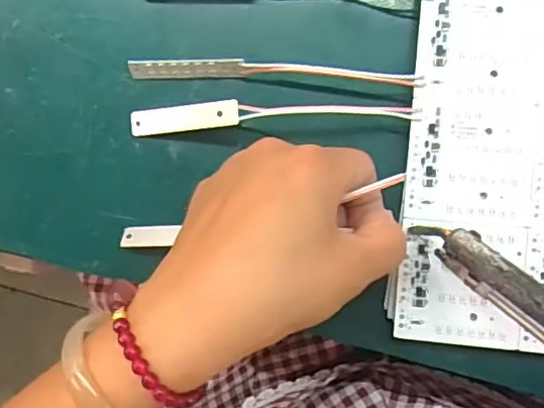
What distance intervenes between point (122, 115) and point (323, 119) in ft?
0.343

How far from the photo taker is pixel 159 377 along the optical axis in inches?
8.09

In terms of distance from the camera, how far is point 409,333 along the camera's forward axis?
0.277 m

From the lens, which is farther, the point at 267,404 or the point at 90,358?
the point at 267,404

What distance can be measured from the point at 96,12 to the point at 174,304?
17.4 centimetres

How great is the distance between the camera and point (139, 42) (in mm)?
298

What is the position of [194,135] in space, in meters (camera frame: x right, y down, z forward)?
(-0.040, -0.035, 0.295)

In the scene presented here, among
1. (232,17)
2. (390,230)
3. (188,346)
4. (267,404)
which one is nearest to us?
(188,346)

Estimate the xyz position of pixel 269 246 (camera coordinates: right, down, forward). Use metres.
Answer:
(-0.001, 0.016, 0.216)

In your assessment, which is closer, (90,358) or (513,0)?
(90,358)

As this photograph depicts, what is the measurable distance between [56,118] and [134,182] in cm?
5.5

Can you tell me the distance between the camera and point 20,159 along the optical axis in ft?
0.989

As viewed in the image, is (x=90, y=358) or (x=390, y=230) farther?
(x=390, y=230)

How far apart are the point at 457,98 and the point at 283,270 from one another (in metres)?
0.127

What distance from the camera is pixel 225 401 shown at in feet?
1.265

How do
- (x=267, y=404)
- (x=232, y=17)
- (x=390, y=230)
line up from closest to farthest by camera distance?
(x=390, y=230) < (x=232, y=17) < (x=267, y=404)

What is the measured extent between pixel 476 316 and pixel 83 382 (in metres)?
0.178

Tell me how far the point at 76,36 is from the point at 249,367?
232mm

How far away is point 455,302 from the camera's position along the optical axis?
27.6 cm

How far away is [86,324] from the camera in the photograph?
230 millimetres

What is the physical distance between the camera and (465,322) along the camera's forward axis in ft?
0.904

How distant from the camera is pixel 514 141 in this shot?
0.273 metres

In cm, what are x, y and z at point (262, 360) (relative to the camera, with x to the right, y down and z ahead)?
(-0.6, 10.5, 38.7)
